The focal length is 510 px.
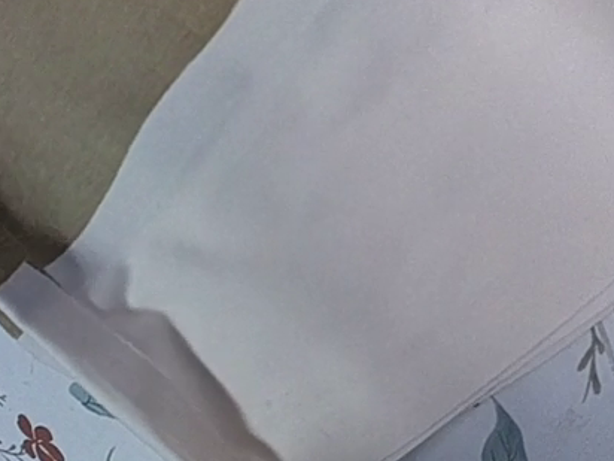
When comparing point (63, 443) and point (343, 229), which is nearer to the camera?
point (343, 229)

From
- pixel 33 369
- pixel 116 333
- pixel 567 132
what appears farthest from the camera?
pixel 33 369

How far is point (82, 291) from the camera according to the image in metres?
0.096

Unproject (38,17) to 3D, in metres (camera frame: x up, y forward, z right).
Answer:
(0.045, 0.088, -0.054)

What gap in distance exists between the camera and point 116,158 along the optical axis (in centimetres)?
9.1

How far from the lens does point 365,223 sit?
0.087m

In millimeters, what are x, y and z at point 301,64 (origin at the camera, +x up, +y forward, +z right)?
(27, 82, 0)

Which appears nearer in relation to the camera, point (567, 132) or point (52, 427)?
point (567, 132)

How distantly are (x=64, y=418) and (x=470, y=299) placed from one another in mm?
106

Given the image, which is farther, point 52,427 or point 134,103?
point 52,427

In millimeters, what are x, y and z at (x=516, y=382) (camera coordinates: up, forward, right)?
(-27, 87, 40)

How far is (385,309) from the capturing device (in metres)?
0.089

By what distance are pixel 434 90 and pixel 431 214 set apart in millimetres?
20

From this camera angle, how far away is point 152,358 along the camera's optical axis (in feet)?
0.310

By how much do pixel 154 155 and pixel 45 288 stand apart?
0.120 feet

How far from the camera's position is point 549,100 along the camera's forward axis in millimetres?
73

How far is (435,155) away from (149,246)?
0.178 ft

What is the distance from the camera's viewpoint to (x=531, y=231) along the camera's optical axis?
80 mm

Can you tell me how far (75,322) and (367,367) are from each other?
5.8 centimetres

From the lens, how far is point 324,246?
3.49 inches

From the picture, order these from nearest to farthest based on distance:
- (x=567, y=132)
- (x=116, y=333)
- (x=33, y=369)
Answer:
(x=567, y=132) → (x=116, y=333) → (x=33, y=369)

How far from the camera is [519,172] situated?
0.254 feet
